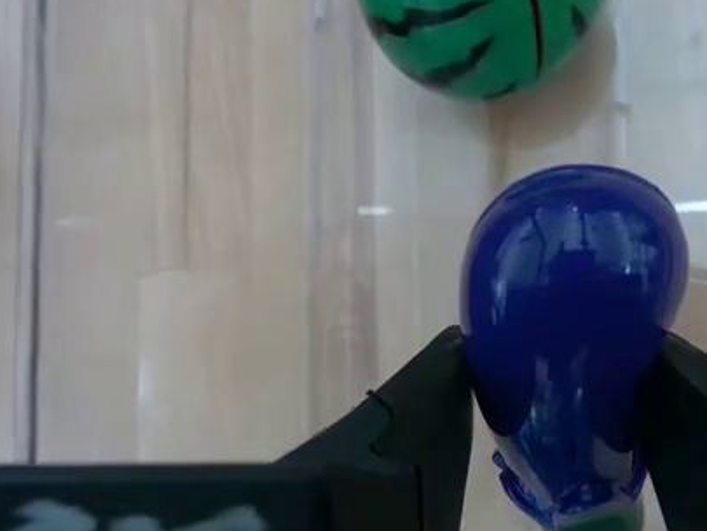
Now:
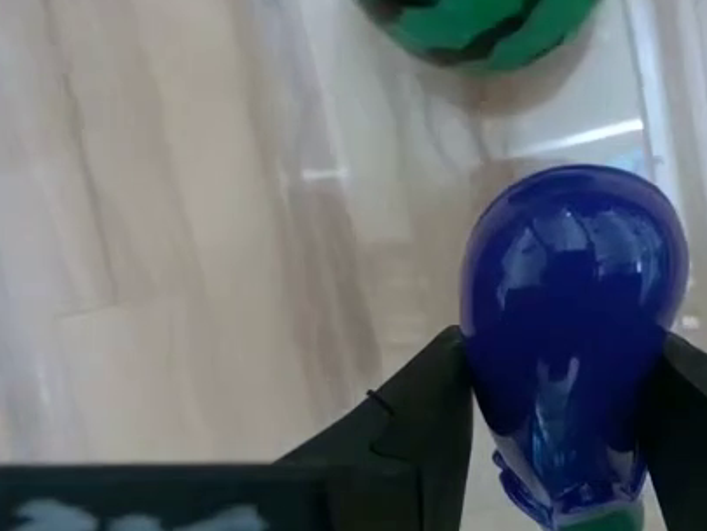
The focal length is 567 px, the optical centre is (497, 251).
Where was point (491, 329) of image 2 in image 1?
on the gripper
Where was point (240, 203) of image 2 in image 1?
[293, 202]
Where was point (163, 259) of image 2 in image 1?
[226, 239]
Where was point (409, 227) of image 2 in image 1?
[425, 243]
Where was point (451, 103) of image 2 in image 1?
[477, 141]
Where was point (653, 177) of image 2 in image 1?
hidden
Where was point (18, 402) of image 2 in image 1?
[98, 337]
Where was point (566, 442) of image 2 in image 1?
moved
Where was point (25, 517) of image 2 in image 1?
on the gripper
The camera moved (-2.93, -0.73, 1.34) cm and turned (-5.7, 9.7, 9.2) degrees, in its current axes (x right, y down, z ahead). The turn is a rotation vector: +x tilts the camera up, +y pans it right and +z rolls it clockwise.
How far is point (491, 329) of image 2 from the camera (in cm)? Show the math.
Same point in image 1: it moves with the camera, so can't triangulate
Depth ≈ 8.5 cm
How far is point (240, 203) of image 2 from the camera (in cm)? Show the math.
Same point in image 1: (293, 202)
Lens distortion: small
Without the rotation = (293, 202) rotated by (5.7, -9.7, -9.2) degrees = (163, 183)
Disparity in x = 163 − 240 = -77 px
Pixels from centre = 163 − 497 = -334 px
Depth = (focal length × move right − pixels from centre × move ahead) / disparity = (567 × (-2.93) − (-334) × 1.34) / (-77) = (-1661.31 − (-447.56)) / (-77) = -1213.75 / (-77) = 15.8 cm
